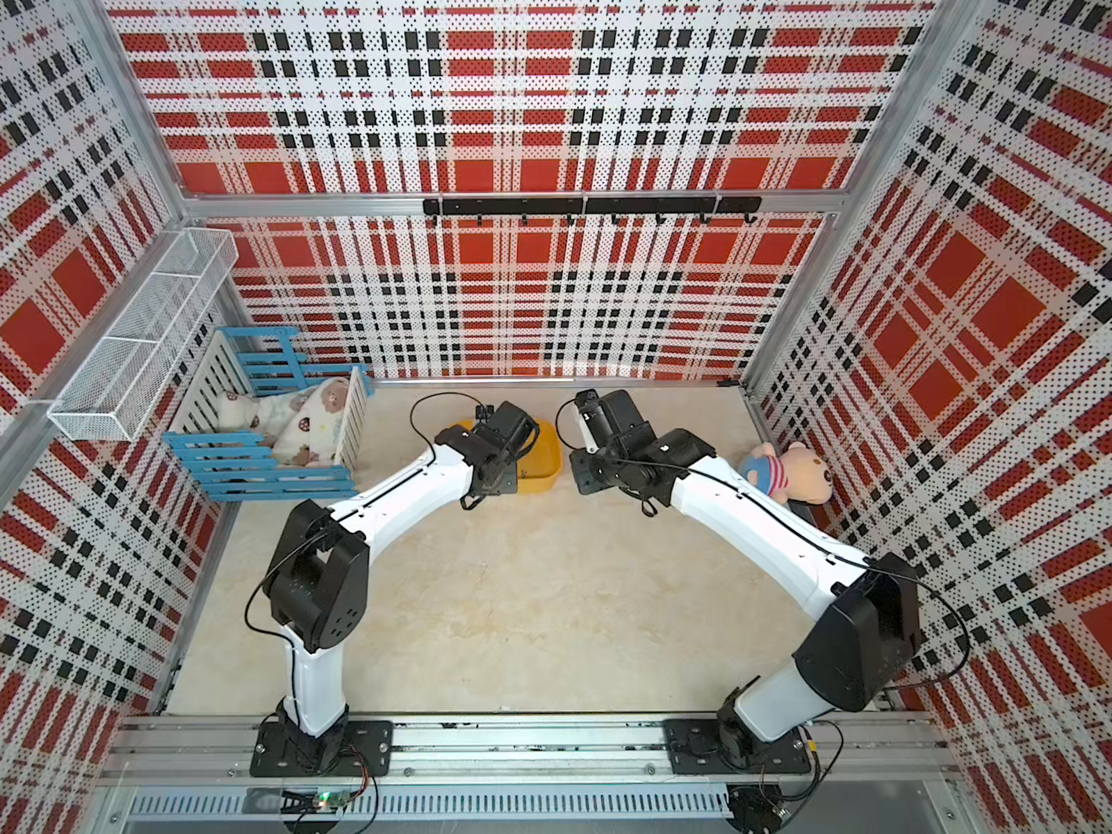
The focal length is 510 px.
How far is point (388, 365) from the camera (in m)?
1.27
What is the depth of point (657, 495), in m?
0.59
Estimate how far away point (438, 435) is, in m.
0.65
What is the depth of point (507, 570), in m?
0.94
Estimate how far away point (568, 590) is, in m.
0.91
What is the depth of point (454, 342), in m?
1.22
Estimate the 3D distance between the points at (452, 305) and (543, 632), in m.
0.70
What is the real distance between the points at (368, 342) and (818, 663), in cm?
104.0
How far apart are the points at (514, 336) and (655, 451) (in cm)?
69.4
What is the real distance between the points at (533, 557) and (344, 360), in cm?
67.2
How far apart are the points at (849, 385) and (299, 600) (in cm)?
99.8
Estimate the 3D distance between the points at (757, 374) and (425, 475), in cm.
97.4
